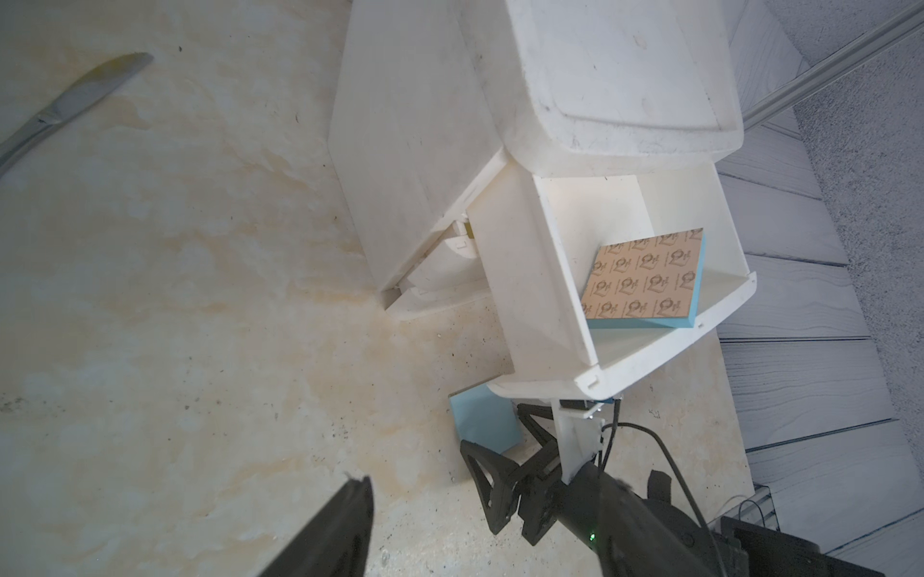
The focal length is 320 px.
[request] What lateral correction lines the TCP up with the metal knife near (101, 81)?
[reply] Left 30.0 centimeters
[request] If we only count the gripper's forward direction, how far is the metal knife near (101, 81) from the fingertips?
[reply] 24.9 centimeters
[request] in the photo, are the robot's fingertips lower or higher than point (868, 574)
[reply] Higher
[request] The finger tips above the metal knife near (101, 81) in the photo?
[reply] No
